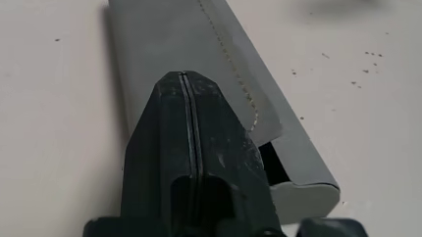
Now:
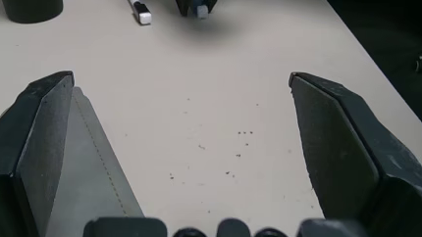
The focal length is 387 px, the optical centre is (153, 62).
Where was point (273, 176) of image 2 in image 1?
[404, 97]
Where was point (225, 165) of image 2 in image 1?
[351, 76]
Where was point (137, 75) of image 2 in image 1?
out of view
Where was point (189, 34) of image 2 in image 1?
out of view
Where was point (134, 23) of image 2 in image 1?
out of view
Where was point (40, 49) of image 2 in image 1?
out of view
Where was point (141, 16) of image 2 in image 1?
out of view
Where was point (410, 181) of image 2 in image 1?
on the gripper
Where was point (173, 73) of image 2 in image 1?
out of view
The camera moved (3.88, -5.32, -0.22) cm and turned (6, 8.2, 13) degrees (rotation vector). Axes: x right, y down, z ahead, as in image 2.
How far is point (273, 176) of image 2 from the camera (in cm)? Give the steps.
In image 1: (404, 97)
Lens distortion: small
With the camera's turn undone = (404, 97) rotated by (-6, -8.2, -13) degrees = (339, 86)
Parallax in y = 86 - 176 = -90 px
Pixels from centre = 86 - 62 = 24 px
Depth = (focal length * move down - pixels from centre * move ahead) / parallax = (387 * (-5.32) - 24 * (-0.22)) / (-90) = (-2058.84 - (-5.28)) / (-90) = -2053.56 / (-90) = 22.8 cm
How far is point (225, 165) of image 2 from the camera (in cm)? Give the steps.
In image 1: (351, 76)
Lens distortion: small
With the camera's turn undone = (351, 76) rotated by (-6, -8.2, -13) degrees = (289, 78)
Parallax in y = 78 - 165 = -87 px
Pixels from centre = 78 - 62 = 16 px
Depth = (focal length * move down - pixels from centre * move ahead) / parallax = (387 * (-5.32) - 16 * (-0.22)) / (-87) = (-2058.84 - (-3.52)) / (-87) = -2055.32 / (-87) = 23.6 cm
